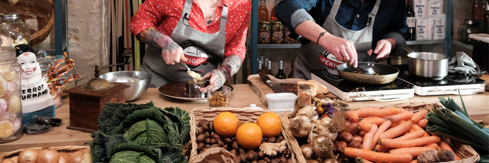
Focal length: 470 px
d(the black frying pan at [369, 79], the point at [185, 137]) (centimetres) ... 86
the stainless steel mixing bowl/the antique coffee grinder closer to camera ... antique coffee grinder
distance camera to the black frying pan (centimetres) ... 188
